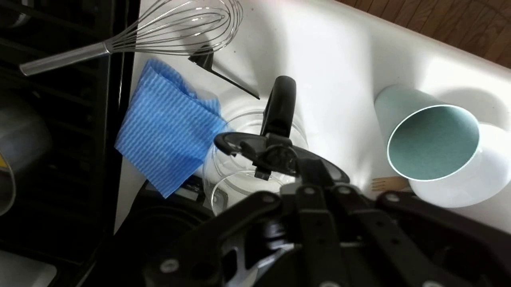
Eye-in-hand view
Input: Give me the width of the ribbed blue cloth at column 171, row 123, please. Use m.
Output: Around 0.146 m, I'd say.
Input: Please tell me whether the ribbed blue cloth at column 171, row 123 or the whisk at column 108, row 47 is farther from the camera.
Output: The ribbed blue cloth is the farther one.
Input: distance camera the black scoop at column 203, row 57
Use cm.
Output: Approximately 40.3 cm.
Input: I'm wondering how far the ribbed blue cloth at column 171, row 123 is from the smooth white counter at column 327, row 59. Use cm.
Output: approx 25.6 cm
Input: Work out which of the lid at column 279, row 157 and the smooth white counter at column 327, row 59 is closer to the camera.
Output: The nearer one is the lid.
